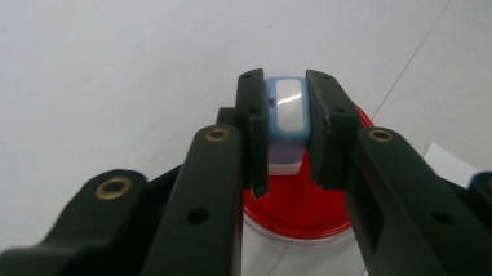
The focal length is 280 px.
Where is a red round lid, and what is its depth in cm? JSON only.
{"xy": [300, 212], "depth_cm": 12.3}
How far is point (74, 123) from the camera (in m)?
0.16
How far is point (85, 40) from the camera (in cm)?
18.2
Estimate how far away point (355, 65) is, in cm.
17.0
